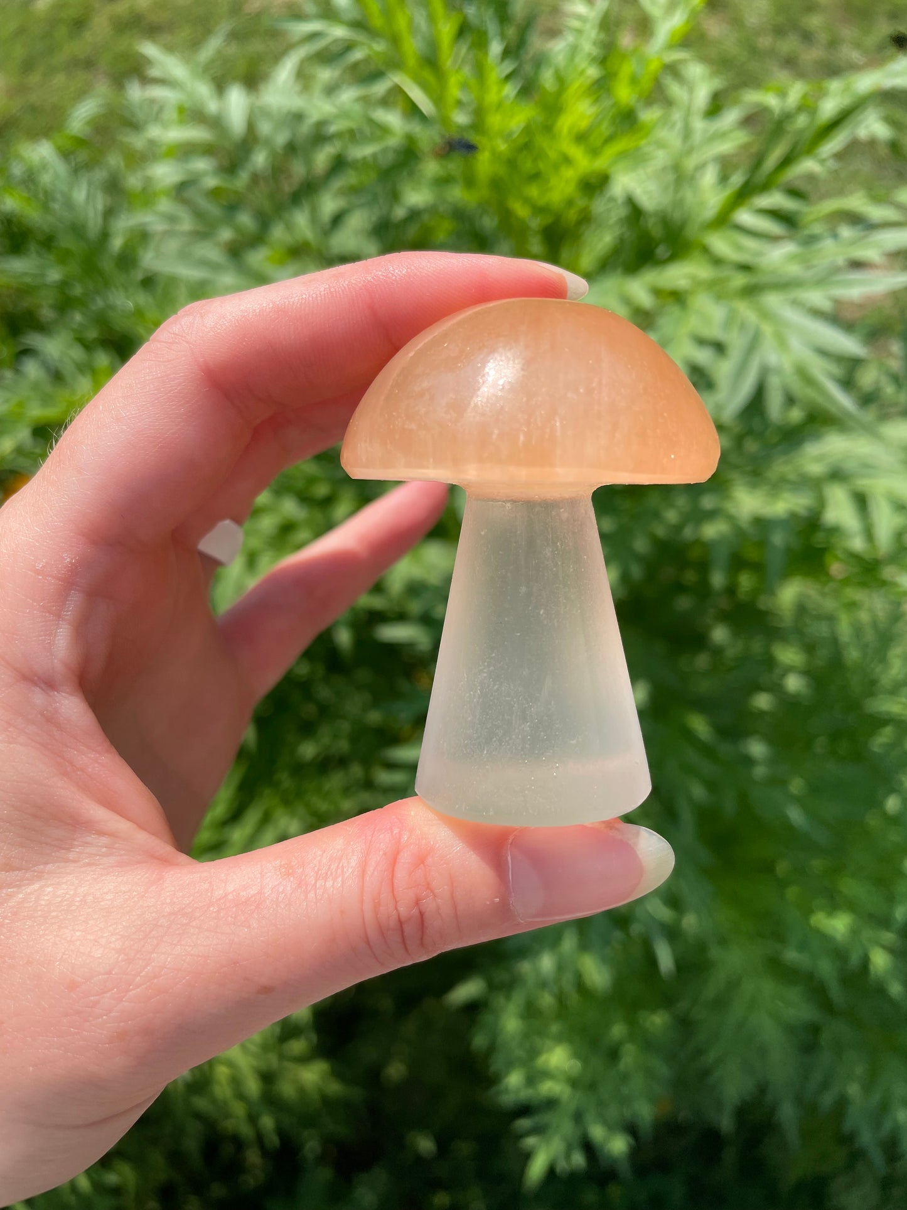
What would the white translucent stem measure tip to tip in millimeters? 43
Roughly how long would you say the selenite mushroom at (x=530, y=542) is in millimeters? 67
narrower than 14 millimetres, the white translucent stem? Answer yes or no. No
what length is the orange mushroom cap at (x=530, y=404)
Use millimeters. 42
